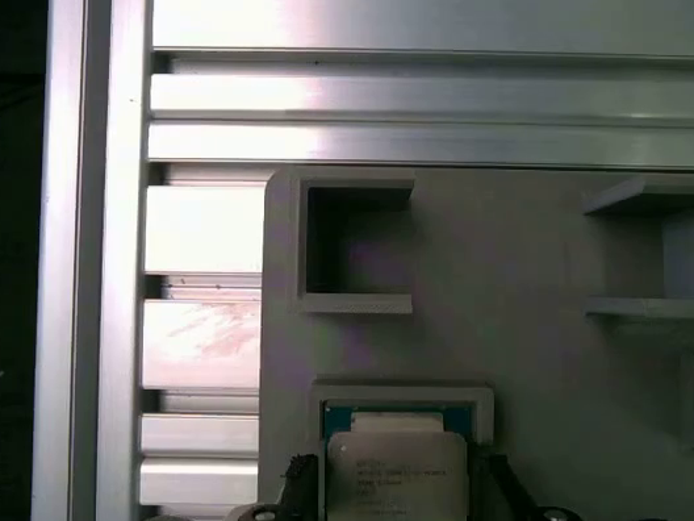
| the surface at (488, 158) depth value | 18.1 centimeters |
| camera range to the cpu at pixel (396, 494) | 15.1 centimeters |
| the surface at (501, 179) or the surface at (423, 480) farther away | the surface at (501, 179) |
